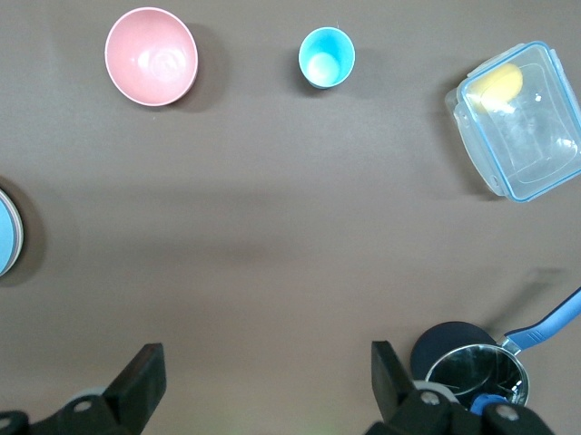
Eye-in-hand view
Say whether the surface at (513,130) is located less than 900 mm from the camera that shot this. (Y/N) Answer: Y
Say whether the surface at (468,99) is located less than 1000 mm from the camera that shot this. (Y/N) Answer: Y
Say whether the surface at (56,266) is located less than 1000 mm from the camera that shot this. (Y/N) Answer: Y
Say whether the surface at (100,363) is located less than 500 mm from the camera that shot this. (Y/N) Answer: N
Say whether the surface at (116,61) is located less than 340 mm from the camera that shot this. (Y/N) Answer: N
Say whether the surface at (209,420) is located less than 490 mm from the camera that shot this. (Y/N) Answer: N
